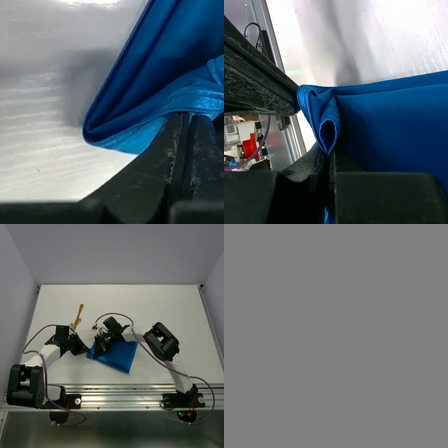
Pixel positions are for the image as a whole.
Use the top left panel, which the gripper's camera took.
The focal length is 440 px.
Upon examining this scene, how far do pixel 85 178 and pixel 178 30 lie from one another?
0.247 feet

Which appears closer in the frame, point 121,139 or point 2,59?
point 2,59

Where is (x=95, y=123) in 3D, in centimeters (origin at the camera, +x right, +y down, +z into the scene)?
(-0.6, 0.4, 18.1)

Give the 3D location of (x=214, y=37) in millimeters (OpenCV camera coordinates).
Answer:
(43, -31, 183)

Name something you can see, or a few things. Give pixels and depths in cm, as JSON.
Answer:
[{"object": "napkin", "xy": [216, 92], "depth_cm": 16.4}]

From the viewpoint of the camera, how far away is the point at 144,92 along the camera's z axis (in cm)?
18.0

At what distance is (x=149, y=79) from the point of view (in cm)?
17.9

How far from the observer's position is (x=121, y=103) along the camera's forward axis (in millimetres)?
179

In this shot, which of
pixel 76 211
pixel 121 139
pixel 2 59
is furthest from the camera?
pixel 121 139

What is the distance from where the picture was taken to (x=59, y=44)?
0.522 feet

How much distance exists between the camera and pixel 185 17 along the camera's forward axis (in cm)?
17.2

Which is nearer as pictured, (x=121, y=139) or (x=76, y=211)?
(x=76, y=211)

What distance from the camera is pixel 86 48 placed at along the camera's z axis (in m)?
0.165

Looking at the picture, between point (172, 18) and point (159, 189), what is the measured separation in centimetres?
10.1

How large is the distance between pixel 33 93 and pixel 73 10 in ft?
0.107

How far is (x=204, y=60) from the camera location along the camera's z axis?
0.610 feet

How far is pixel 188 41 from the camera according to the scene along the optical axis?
17.7 centimetres
